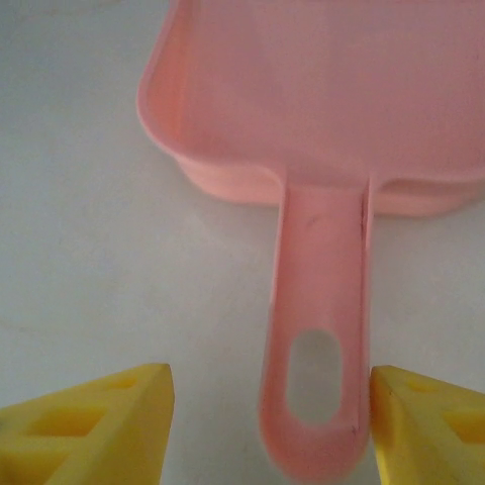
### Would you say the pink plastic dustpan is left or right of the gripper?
right

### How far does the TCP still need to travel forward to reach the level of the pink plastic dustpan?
~4.0 in

